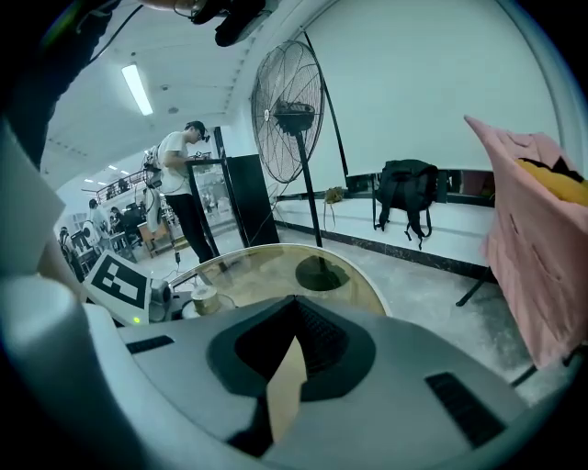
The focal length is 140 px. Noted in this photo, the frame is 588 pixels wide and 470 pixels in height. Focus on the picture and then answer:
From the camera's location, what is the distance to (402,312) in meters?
0.536

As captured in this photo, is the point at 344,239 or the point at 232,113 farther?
the point at 232,113

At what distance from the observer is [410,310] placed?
0.526 meters

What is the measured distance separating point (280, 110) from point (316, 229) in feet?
2.466

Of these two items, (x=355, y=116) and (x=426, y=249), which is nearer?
(x=426, y=249)

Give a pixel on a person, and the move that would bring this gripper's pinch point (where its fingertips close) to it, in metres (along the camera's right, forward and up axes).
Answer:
[181, 188], offset (-1.011, 0.861, 0.414)

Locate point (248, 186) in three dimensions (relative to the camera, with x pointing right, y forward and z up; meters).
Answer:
(-0.516, 1.352, 0.448)

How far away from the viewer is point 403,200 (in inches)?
29.30

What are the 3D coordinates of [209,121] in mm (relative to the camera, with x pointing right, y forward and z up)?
(-2083, 2429, 2558)

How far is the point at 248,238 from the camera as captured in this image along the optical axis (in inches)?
57.84

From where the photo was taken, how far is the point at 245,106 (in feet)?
6.731

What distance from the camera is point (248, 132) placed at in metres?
2.223

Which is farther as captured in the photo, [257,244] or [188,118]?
[188,118]

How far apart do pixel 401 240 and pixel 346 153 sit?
36.46 inches

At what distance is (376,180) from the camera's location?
120.9 cm

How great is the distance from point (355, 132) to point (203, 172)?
138.8cm

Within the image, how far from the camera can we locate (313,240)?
157.2 cm

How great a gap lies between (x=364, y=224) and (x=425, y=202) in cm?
49.7
